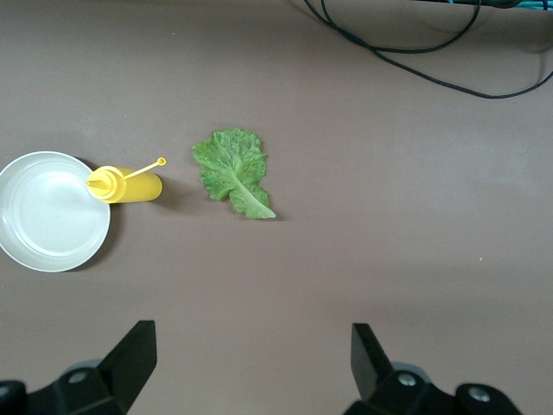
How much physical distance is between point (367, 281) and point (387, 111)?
288 mm

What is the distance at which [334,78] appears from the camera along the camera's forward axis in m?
0.552

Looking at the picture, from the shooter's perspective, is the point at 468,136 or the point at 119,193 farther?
the point at 468,136

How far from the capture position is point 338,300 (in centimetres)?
57.0

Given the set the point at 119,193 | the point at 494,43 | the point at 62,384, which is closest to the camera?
the point at 62,384

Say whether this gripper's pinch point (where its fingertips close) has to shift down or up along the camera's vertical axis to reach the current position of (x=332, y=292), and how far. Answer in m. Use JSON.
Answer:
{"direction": "down", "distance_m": 0.083}

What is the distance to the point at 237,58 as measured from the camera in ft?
1.808

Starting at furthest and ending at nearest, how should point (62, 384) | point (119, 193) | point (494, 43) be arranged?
point (494, 43), point (119, 193), point (62, 384)

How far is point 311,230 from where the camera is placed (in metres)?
0.565

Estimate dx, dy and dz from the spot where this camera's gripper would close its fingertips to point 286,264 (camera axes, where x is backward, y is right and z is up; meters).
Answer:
(-0.404, 0.024, -0.035)

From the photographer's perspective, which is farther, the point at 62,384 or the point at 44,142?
the point at 44,142

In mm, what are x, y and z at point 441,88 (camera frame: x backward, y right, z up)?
(-552, 272, 200)

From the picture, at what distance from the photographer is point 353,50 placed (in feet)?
1.803

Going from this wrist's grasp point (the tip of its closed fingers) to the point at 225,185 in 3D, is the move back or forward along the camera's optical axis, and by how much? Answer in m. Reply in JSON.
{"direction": "forward", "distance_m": 0.381}

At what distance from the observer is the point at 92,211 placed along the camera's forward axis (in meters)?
0.558

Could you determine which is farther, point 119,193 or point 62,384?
point 119,193

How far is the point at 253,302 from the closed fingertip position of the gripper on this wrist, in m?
0.421

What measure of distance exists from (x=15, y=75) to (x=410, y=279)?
29.40 inches

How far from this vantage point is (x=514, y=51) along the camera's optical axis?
1.801 ft

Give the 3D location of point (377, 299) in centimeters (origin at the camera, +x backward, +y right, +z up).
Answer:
(-57.0, 16.8, -15.5)

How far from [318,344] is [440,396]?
503mm

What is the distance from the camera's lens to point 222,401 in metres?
0.582

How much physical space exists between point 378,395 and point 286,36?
56.5cm

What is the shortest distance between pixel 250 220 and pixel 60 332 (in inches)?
15.17

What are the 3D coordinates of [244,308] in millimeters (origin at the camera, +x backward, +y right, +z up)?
(-572, -58, -170)

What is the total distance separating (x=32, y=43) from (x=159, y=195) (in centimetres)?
32.6

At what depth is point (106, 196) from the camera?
0.416 meters
